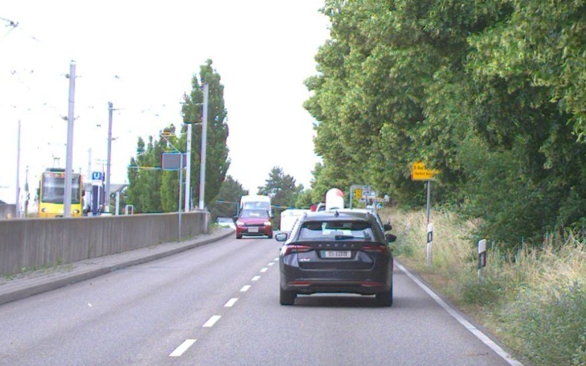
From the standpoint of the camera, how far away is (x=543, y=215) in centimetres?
4298

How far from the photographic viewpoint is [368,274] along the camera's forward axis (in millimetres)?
34307

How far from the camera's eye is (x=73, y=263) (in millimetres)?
47600

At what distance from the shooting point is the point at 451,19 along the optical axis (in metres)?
33.7

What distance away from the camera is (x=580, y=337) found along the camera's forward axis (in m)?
19.6

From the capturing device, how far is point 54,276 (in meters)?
42.5

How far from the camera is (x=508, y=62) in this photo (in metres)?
32.6

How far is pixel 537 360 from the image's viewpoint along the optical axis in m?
21.9
